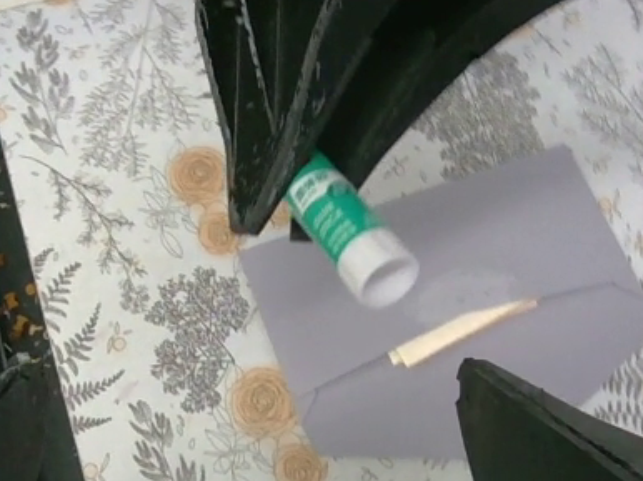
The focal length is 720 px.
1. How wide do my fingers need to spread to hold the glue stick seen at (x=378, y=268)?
1.7 cm.
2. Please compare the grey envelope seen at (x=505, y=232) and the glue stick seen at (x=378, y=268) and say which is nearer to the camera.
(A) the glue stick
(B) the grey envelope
(A)
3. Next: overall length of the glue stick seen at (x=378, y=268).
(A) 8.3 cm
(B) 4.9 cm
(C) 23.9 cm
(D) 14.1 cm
(B)
